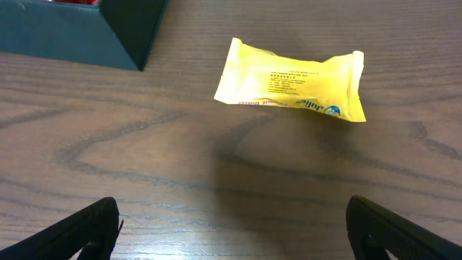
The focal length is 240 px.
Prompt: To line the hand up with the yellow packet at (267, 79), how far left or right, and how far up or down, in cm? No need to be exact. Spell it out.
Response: three centimetres right, three centimetres up

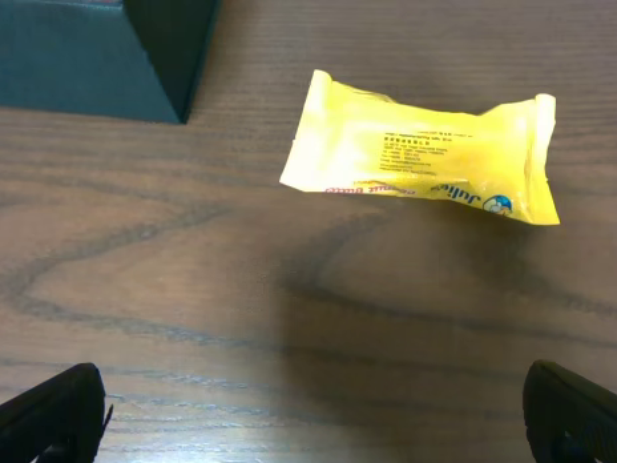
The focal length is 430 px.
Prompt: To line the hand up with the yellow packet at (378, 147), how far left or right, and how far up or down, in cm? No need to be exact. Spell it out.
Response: three centimetres right, three centimetres up

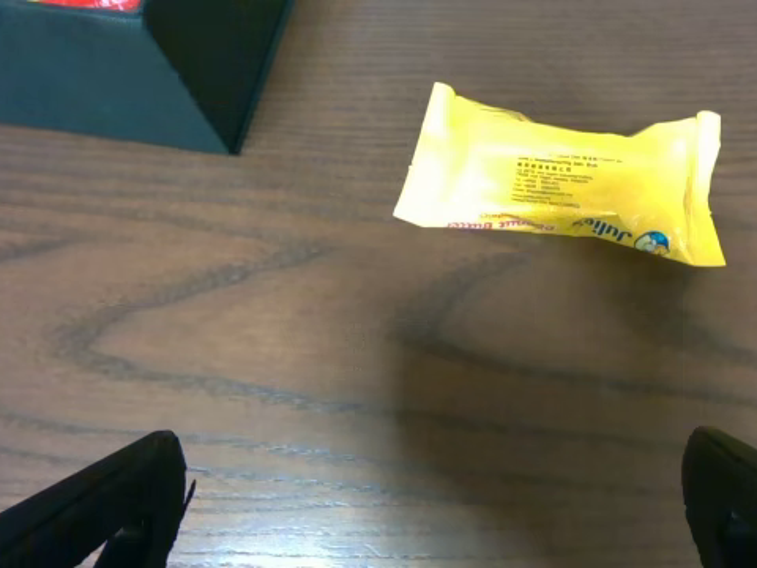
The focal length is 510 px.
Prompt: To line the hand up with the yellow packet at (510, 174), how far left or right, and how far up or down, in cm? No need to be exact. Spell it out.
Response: three centimetres right, three centimetres up

